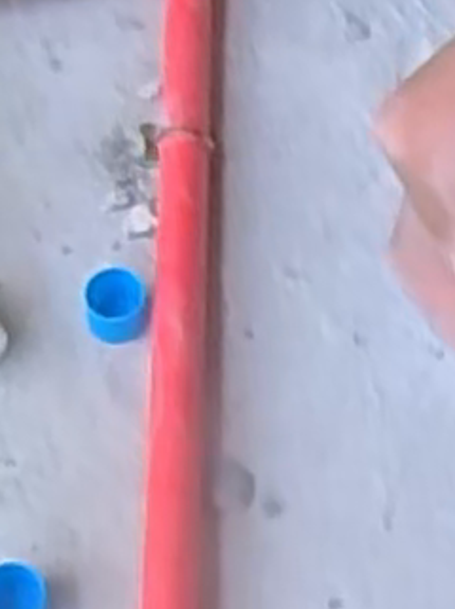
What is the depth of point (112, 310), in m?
0.515
